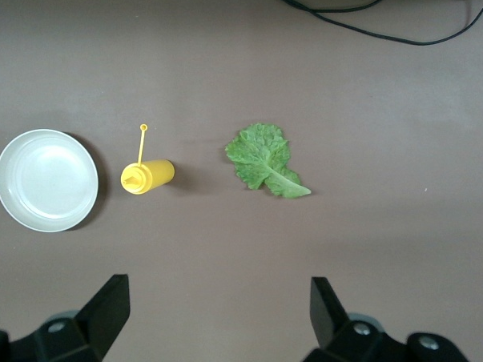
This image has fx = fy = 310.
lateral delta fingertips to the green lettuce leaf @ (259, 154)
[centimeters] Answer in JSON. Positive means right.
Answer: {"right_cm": 4.5}
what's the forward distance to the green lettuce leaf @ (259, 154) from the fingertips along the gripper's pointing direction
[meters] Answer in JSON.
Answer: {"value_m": 0.420}
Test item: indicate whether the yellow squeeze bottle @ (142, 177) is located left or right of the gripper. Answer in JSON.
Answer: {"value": "left"}
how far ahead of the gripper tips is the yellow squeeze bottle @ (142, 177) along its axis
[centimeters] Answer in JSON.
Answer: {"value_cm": 29.5}
